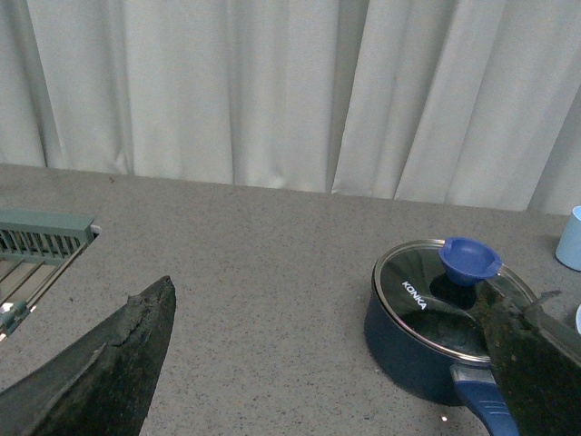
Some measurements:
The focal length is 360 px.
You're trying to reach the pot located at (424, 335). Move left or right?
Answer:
right
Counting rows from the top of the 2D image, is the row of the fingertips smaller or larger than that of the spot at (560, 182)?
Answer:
larger
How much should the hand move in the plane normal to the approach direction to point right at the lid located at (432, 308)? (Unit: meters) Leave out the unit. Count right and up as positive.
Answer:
(0.130, -0.183)
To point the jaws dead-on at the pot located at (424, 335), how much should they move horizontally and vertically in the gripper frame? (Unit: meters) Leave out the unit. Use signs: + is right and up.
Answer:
(0.113, -0.187)
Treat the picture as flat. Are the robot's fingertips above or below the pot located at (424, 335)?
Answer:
above
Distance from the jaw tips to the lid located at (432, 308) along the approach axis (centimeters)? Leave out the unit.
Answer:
18.7
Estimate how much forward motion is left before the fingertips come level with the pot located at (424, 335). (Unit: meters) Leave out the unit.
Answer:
0.155
